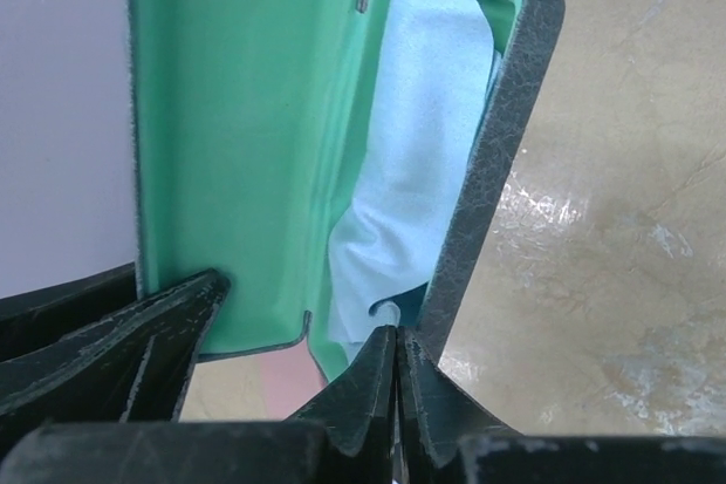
Q1. Which way should I jog the tool to line it up with the light blue cloth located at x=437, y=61, left or right?
A1. right

Q2. What is the forward (approach-axis) distance from the jaw tips to the light blue cloth? (in millimeters) Number only.
A2. 51

